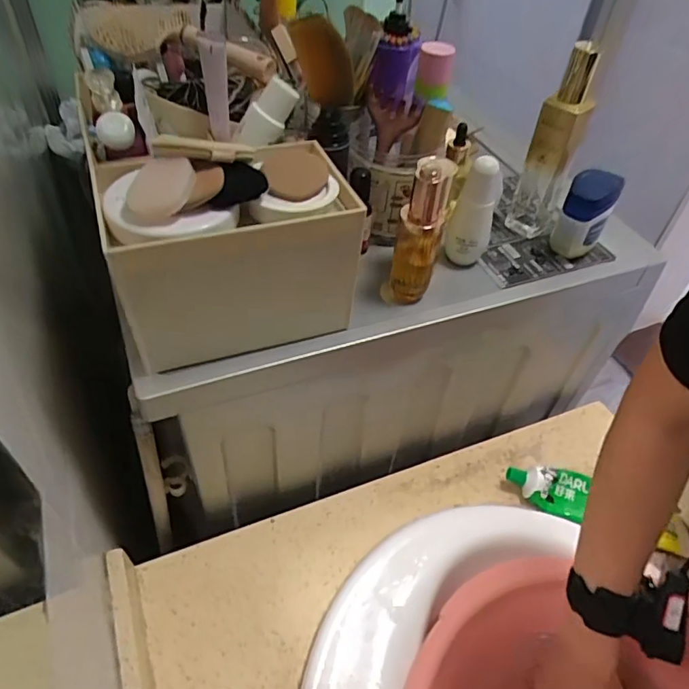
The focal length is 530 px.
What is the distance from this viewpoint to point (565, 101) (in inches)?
19.62

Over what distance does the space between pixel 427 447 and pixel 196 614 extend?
1.051ft

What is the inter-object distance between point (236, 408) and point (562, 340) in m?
0.38

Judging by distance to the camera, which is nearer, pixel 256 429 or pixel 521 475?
pixel 256 429

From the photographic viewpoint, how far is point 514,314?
530 millimetres

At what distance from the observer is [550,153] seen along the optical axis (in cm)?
52.3

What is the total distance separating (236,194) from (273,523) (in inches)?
14.50

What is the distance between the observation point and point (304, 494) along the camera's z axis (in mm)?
627

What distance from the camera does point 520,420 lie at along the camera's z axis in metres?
0.73

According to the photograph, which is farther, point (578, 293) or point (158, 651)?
point (578, 293)

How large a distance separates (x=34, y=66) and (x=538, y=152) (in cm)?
111.6

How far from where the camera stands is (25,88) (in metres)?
1.07

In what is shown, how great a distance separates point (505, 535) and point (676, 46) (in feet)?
4.06

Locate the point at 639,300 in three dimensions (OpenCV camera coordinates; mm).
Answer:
(341, -51, 617)

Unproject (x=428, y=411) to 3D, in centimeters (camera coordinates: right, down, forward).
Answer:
(9.7, 7.7, 61.7)

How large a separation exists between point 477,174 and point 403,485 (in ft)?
1.15

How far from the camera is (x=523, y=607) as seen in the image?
1.736 feet

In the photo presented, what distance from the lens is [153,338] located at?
0.41 metres

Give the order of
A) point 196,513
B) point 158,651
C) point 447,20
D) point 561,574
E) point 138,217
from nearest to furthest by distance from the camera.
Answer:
point 138,217, point 158,651, point 561,574, point 196,513, point 447,20

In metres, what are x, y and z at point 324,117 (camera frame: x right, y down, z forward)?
(-0.018, -0.205, 0.481)

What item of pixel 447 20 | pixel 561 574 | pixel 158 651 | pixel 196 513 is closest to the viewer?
pixel 158 651

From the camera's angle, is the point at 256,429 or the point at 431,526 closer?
the point at 256,429

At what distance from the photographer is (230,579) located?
1.741 feet
